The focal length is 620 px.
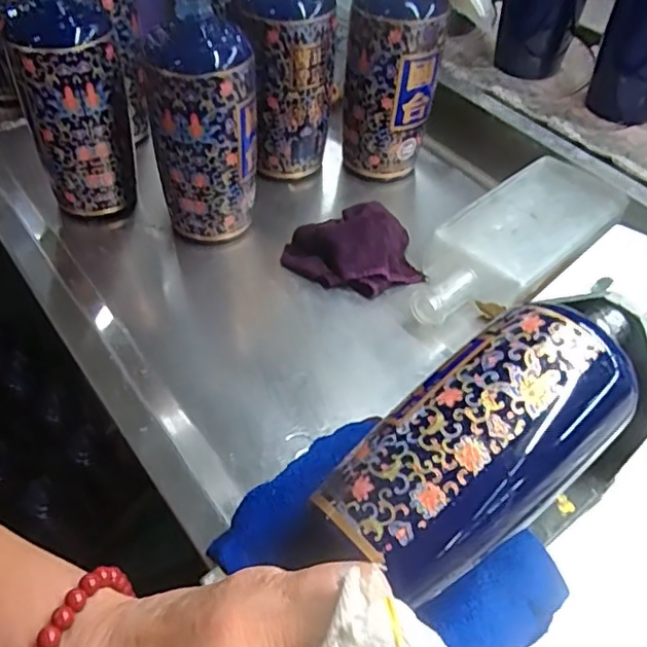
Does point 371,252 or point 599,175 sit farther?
point 599,175

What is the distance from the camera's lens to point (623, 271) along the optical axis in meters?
0.491

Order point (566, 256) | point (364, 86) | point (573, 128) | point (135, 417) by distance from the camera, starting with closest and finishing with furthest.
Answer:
point (135, 417)
point (566, 256)
point (364, 86)
point (573, 128)

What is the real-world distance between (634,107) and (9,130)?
659 millimetres

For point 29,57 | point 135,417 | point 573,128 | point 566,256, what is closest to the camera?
point 135,417

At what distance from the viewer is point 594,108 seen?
68.5 cm

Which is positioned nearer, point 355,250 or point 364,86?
point 355,250

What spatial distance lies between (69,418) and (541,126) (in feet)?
2.473

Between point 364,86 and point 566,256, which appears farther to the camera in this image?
point 364,86

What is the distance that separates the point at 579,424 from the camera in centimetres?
30.4

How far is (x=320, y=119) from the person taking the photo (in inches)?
23.09

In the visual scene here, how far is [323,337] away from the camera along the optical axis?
482 millimetres

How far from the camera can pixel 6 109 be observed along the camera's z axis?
0.698m

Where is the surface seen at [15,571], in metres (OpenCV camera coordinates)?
(-0.120, 0.097, 0.230)

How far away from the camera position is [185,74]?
444 millimetres

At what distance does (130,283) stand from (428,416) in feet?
1.371

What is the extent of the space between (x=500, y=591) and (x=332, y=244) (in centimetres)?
29.3

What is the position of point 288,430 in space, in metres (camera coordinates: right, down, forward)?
(-0.024, 0.074, 0.419)

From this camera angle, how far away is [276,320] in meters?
0.506

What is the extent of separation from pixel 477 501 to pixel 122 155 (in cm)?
41.6

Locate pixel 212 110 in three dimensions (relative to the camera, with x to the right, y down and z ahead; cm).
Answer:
(-8.1, -15.3, 45.6)

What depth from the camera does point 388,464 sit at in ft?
0.917

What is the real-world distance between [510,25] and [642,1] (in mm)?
143
